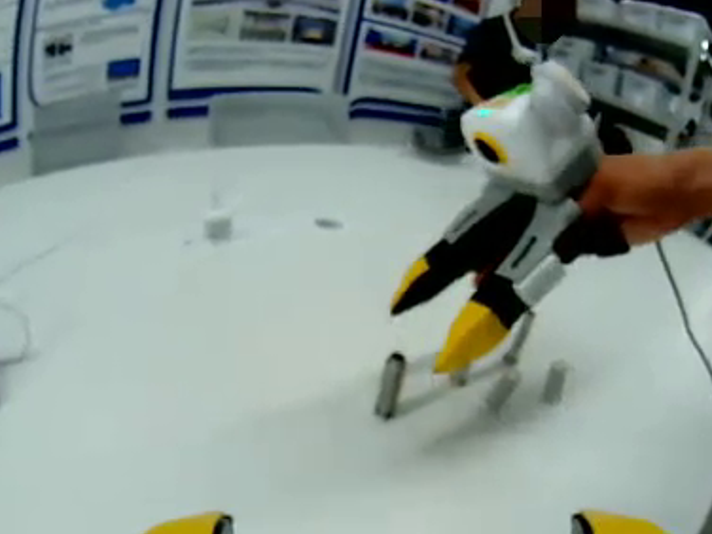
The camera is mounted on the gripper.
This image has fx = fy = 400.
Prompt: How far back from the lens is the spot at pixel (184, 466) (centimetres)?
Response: The spot at pixel (184, 466) sits about 22 centimetres away.

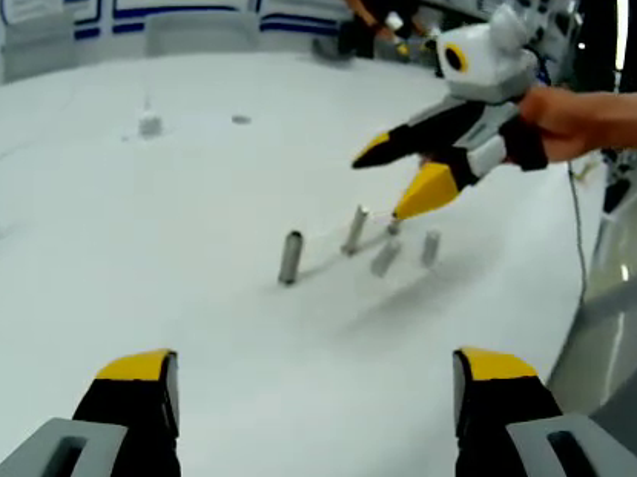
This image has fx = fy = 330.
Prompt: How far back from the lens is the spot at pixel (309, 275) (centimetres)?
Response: The spot at pixel (309, 275) sits about 31 centimetres away.

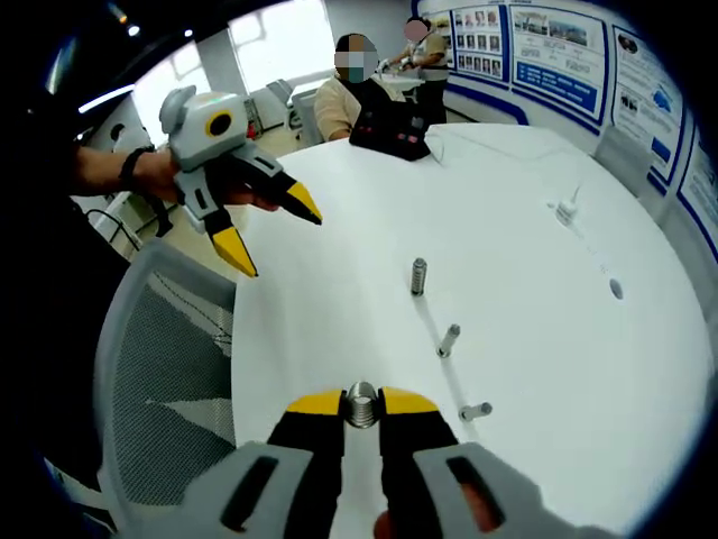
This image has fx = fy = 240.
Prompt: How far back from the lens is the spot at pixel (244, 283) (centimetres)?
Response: The spot at pixel (244, 283) sits about 33 centimetres away.

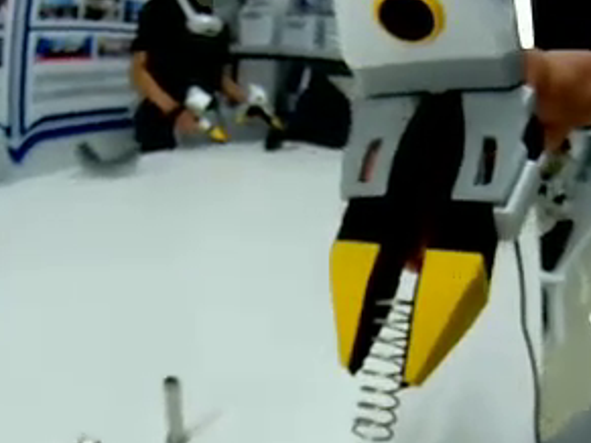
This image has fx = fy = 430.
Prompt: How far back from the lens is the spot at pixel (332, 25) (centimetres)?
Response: The spot at pixel (332, 25) sits about 243 centimetres away.

